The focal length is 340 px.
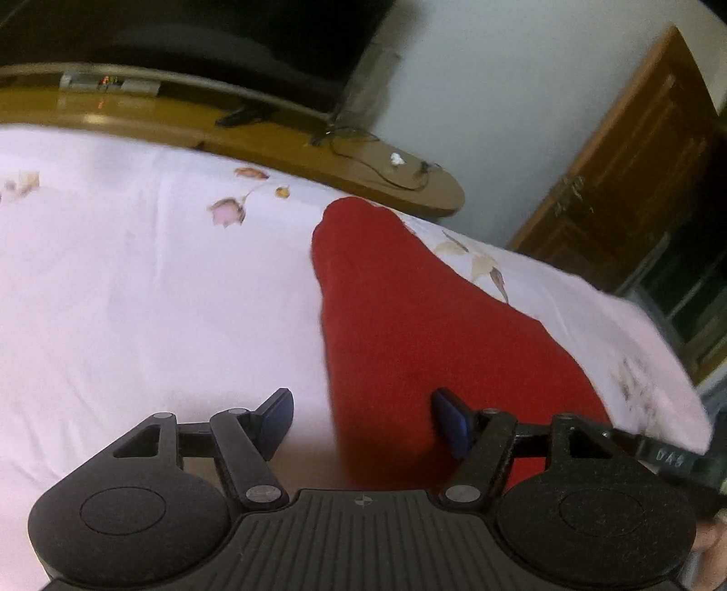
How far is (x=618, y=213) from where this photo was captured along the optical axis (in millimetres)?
1194

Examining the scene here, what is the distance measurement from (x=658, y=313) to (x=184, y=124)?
10.646 feet

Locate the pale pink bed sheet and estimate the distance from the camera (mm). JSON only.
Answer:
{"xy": [136, 296], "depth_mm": 154}

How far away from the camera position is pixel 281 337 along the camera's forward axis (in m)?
0.19

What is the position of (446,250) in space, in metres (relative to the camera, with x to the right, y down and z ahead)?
(0.090, -0.069, 0.375)

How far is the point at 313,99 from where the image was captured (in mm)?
639

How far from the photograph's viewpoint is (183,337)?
0.511 feet

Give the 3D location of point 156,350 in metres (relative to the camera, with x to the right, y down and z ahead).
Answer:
(-0.102, 0.019, 0.143)

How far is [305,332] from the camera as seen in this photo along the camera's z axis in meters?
0.20

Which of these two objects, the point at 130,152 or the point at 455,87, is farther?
the point at 455,87

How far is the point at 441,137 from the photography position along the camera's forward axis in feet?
3.41

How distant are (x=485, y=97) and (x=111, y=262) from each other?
3.890 feet

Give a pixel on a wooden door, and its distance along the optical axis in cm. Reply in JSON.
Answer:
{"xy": [636, 150], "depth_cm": 96.5}

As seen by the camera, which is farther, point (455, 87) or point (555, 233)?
point (555, 233)

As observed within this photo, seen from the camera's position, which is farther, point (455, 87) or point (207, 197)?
point (455, 87)

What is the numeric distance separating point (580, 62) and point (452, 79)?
56.6 centimetres

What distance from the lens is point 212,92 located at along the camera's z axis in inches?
22.99

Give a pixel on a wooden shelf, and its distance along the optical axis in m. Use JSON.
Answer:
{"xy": [282, 141], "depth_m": 0.641}

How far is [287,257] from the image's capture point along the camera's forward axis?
0.23 metres

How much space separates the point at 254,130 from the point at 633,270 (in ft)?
6.29

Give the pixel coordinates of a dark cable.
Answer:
(378, 171)
